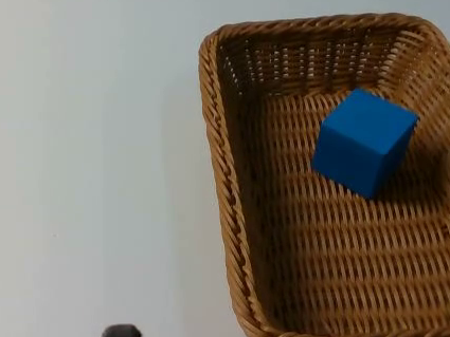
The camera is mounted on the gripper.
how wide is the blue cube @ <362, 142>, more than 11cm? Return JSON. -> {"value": false}
